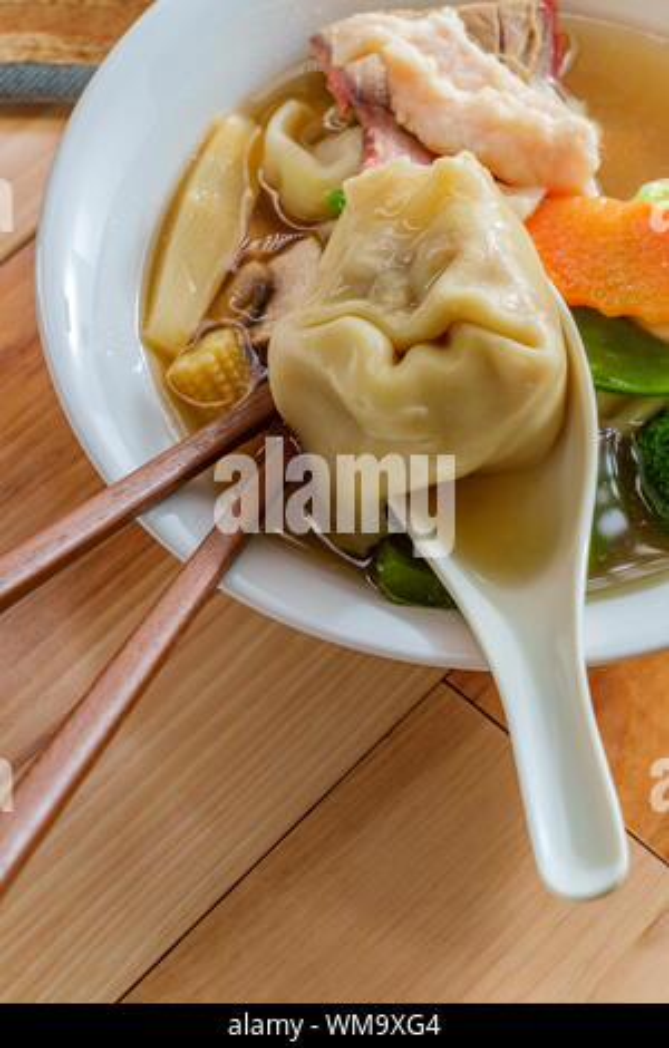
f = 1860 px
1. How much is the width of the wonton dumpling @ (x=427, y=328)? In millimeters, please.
Probably around 45 mm.
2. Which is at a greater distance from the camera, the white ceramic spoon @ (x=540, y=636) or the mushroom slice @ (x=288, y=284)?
The mushroom slice.
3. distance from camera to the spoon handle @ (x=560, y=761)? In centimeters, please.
27.4 cm or so.
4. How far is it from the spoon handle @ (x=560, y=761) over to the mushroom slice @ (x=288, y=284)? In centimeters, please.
I get 11.4 cm.
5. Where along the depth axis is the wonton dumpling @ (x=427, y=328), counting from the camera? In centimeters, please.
Depth: 30.2 cm.
